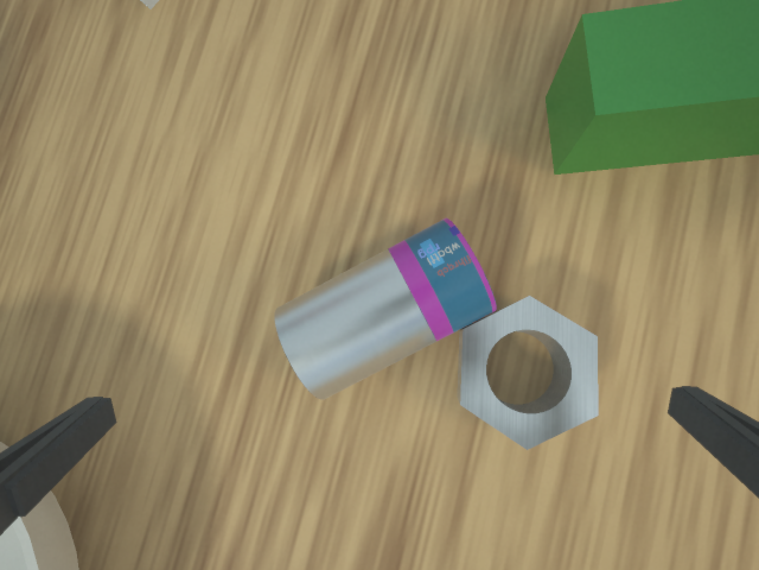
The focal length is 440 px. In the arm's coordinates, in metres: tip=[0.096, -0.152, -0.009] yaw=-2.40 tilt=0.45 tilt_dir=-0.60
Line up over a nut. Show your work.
Nut: pixel (563, 388)
Spot straight below the gripper: (410, 377)
Gap right in the picture ≈ 0.046 m
Gap up in the picture ≈ -0.003 m
Picture right, in the arm's axes = (cos(yaw), sin(yaw)) = (cos(-2.40), sin(-2.40)) = (-0.737, -0.675)
Picture up, in the arm's axes = (-sin(yaw), cos(yaw)) = (0.675, -0.737)
Move = gap right × picture right + gap up × picture up = 0.046 × (-0.737, -0.675) + (-0.003) × (0.675, -0.737) = (-0.036, -0.029) m
Target = tip + move = (0.096, -0.152) + (-0.036, -0.029) = (0.060, -0.181) m
Distance to move = √((-0.036)² + (-0.029)²) = 0.046 m
Lined up to begin with (within 0.02 m)? 0.046 ≥ 0.02, so no
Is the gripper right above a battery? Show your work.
Battery: pixel (383, 310)
Spot straight below the gripper: (410, 377)
Gap right in the picture ≈ -0.005 m
Gap up in the picture ≈ 0.021 m
Picture right, in the arm's axes = (cos(yaw), sin(yaw)) = (cos(-2.40), sin(-2.40)) = (-0.737, -0.675)
Picture up, in the arm's axes = (-sin(yaw), cos(yaw)) = (0.675, -0.737)
Move = gap right × picture right + gap up × picture up = -0.005 × (-0.737, -0.675) + 0.021 × (0.675, -0.737) = (0.018, -0.012) m
Target = tip + move = (0.096, -0.152) + (0.018, -0.012) = (0.114, -0.164) m
Distance to move = √(0.018² + (-0.012)²) = 0.022 m
Lined up (within 0.02 m)? 0.022 ≥ 0.02, so no
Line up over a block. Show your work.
Block: pixel (657, 87)
Spot straight below the gripper: (410, 377)
Gap right in the picture ≈ 0.068 m
Gap up in the picture ≈ 0.076 m
Picture right, in the arm's axes = (cos(yaw), sin(yaw)) = (cos(-2.40), sin(-2.40)) = (-0.737, -0.675)
Picture up, in the arm's axes = (-sin(yaw), cos(yaw)) = (0.675, -0.737)
Move = gap right × picture right + gap up × picture up = 0.068 × (-0.737, -0.675) + 0.076 × (0.675, -0.737) = (0.001, -0.102) m
Target = tip + move = (0.096, -0.152) + (0.001, -0.102) = (0.097, -0.254) m
Distance to move = √(0.001² + (-0.102)²) = 0.102 m
Lined up to begin with (within 0.02 m)? 0.102 ≥ 0.02, so no
